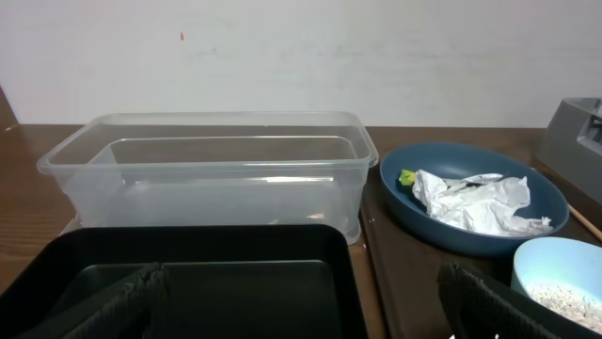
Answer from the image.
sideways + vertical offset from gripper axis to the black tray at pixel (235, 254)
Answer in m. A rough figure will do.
Left 0.07 meters; down 0.14 meters
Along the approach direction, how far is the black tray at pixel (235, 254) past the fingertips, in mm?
~169 millimeters
